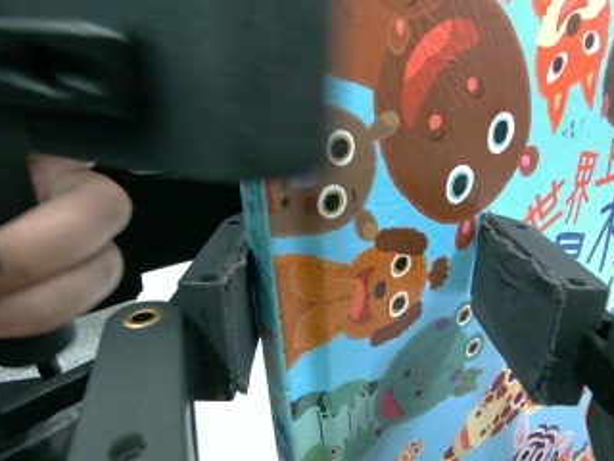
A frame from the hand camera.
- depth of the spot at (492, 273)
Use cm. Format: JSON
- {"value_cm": 8.8}
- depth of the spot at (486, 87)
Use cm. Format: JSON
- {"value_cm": 8.1}
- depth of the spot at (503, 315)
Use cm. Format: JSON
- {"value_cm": 8.4}
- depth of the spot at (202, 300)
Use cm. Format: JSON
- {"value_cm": 7.2}
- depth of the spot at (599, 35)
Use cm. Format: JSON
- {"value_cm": 9.1}
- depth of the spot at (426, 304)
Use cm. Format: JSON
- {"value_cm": 9.4}
